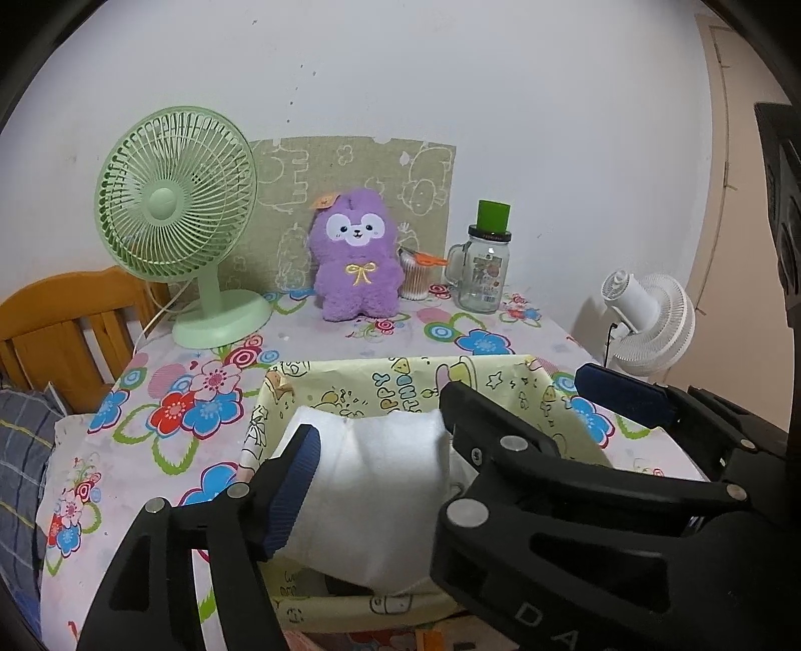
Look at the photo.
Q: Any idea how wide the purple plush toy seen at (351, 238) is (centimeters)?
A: 12.3
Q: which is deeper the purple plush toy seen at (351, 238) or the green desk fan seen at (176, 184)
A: purple plush toy
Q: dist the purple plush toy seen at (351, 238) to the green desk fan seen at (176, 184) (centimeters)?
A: 26.4
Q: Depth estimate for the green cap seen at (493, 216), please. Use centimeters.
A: 43.1
